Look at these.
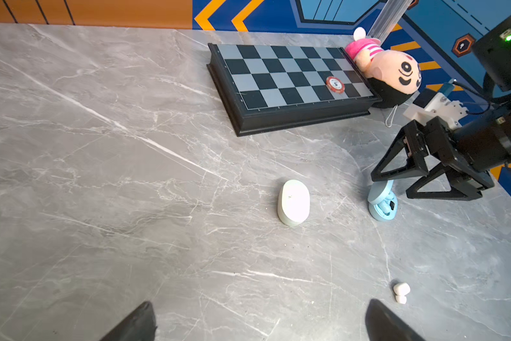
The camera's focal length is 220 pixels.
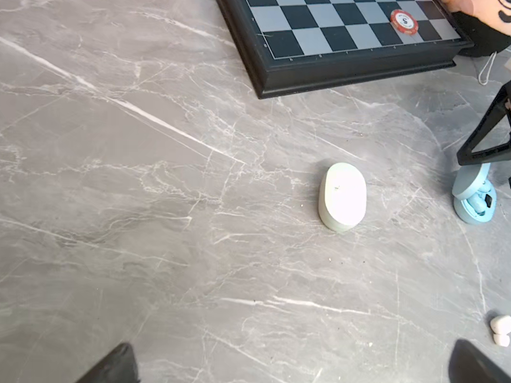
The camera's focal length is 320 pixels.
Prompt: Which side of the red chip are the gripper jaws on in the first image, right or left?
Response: left

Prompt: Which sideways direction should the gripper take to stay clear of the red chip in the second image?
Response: left

